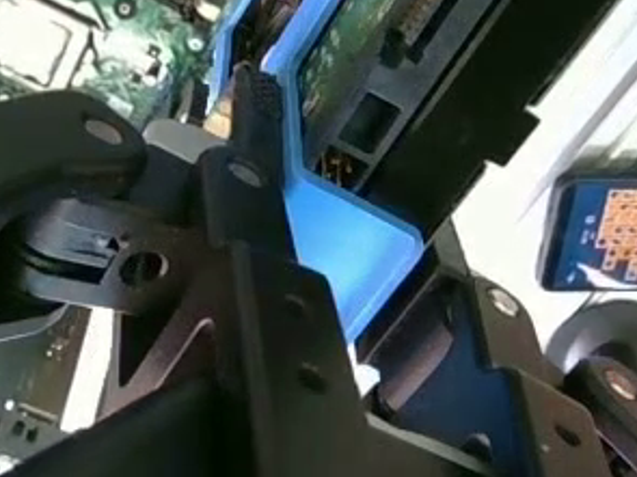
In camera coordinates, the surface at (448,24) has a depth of 12.4 cm.
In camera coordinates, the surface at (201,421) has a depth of 8.0 cm.
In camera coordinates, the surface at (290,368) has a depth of 8.2 cm.
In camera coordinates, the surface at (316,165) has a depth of 13.8 cm.
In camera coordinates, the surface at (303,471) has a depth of 7.1 cm.
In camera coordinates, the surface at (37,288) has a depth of 10.3 cm.
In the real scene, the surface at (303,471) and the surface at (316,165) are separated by 7.3 cm, point to point.
